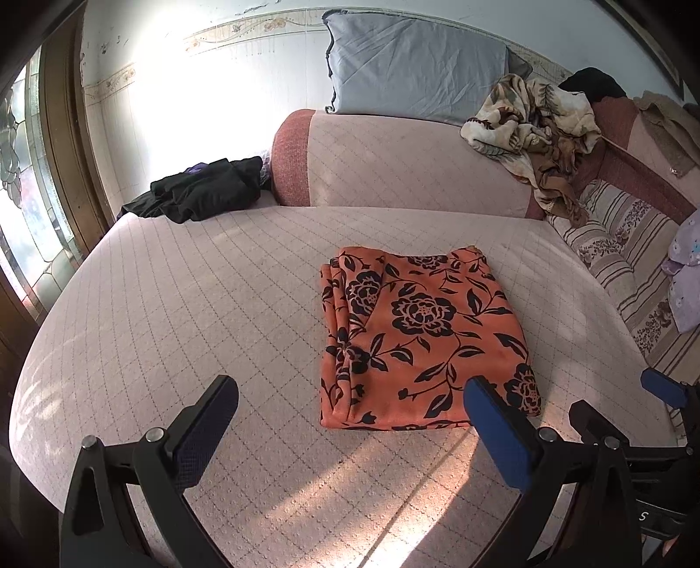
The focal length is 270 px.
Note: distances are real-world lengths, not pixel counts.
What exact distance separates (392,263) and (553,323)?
326 mm

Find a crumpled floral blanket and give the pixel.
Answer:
[534,127]

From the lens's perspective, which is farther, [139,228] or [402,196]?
[402,196]

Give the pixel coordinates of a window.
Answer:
[26,210]

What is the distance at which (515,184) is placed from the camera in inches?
26.83

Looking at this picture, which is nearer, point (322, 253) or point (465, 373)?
point (465, 373)

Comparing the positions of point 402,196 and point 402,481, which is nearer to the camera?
point 402,481

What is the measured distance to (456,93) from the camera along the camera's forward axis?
2.023 feet

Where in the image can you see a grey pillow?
(416, 66)

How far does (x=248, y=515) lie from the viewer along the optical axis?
0.178m

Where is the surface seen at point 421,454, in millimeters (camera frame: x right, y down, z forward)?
(75, 161, 241)

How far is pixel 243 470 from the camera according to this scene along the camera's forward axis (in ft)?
0.707

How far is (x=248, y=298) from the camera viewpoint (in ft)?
1.268

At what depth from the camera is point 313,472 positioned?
22.6 cm

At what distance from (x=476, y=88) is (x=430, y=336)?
87.0cm

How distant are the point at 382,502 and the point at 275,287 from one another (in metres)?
0.331

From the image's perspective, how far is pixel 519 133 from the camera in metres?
0.551

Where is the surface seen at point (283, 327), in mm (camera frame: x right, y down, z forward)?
(-89, 37, 353)

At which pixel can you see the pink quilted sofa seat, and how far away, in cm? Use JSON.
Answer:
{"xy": [197, 306], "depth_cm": 36.2}

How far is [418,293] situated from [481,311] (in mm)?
83

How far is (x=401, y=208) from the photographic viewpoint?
713 mm
